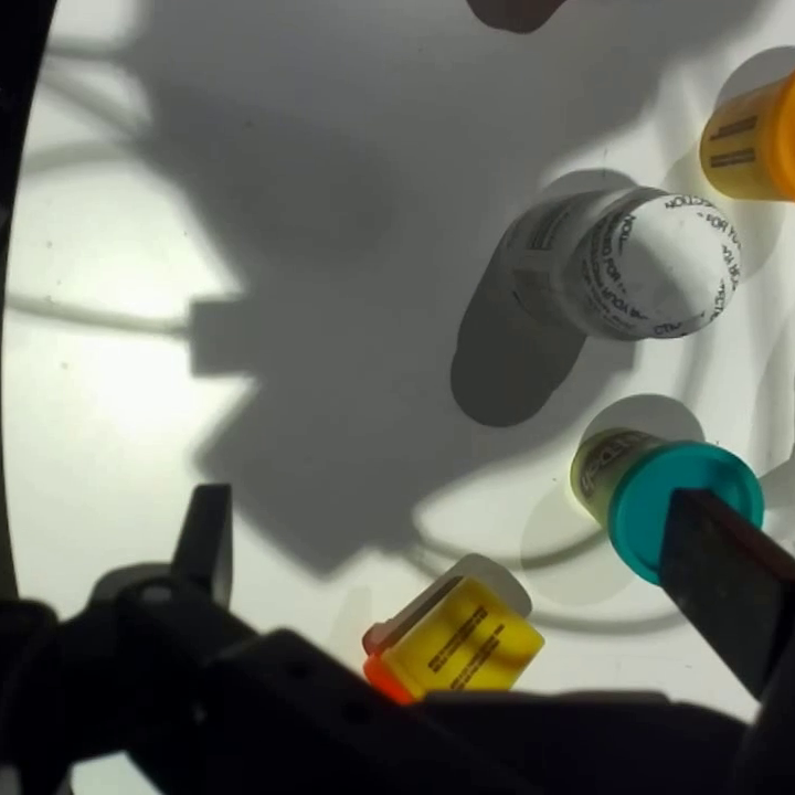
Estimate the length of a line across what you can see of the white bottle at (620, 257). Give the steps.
Physical size ~ 4.4 cm
Edge pixels: (616, 191), (625, 339)
Apparent size = sqrt((625 - 616)**2 + (339 - 191)**2) = 148 px
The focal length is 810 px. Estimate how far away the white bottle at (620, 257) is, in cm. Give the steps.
Depth = focal length * physical size / apparent size = 810 * 4.4 / 148 = 24.1 cm
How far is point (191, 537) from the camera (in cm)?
13.3
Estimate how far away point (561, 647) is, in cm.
34.1
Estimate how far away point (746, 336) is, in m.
0.319
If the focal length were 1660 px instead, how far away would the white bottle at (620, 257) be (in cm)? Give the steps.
Depth = focal length * physical size / apparent size = 1660 * 4.4 / 148 = 49.4 cm
